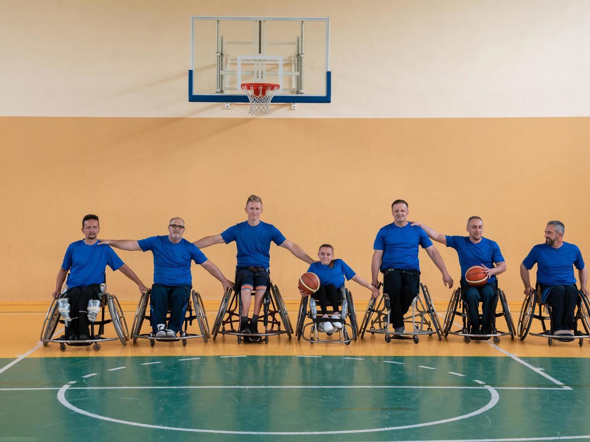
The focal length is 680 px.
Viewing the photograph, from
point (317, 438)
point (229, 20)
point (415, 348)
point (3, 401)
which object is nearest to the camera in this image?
point (317, 438)

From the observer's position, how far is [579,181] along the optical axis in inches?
357

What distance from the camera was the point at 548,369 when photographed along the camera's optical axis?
205 inches

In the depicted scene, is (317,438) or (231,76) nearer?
(317,438)

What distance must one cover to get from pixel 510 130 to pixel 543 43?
1236 millimetres

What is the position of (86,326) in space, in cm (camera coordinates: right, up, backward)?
(-182, -92, -591)

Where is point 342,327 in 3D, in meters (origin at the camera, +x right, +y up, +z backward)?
(0.44, -0.97, -6.18)

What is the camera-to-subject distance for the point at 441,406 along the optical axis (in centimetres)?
414

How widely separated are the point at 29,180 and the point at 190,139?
7.13 ft

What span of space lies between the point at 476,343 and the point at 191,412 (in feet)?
10.8

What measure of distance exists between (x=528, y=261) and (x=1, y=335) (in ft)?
17.0

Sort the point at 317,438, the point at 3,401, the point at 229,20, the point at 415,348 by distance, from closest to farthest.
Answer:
the point at 317,438
the point at 3,401
the point at 415,348
the point at 229,20

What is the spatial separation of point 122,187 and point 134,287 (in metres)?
1.33

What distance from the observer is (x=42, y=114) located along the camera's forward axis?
29.1 ft

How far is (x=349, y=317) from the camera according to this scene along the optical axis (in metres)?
6.42

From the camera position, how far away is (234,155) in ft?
29.5

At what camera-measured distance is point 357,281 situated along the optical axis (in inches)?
253

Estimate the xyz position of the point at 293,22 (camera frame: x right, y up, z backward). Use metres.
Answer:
(-0.02, 2.64, -9.01)

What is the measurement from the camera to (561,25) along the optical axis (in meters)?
9.09

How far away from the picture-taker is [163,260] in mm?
6148

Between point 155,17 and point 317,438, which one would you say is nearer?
point 317,438

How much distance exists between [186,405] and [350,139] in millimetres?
5593

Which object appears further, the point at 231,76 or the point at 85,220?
the point at 231,76
